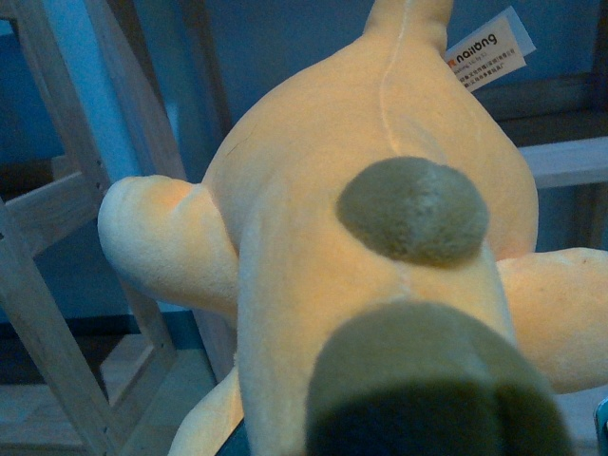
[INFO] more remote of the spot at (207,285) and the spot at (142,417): spot at (142,417)
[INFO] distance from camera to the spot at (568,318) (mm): 104
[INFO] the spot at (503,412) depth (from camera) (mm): 56
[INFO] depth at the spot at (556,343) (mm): 104
